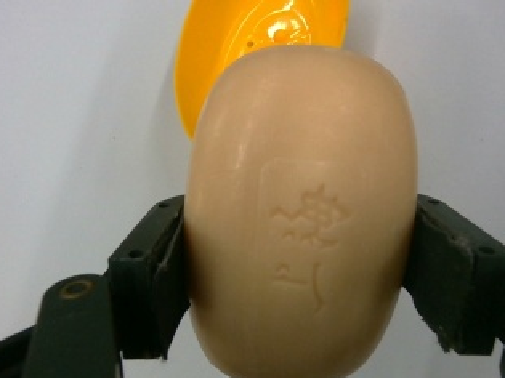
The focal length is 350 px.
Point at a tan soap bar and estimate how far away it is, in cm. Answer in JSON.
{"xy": [302, 197], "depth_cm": 7.4}
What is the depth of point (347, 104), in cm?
7.6
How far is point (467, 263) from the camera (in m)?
0.069
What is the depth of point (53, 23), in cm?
25.5
